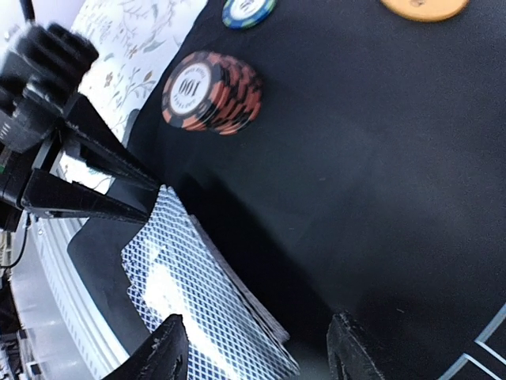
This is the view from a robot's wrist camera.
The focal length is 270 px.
L/R offset from the gripper to the blue chip: Left 0.009 m
the orange disc left/right of gripper: Right
camera-to-blue chip distance: 0.148 m
distance from camera to the orange disc: 0.090 m
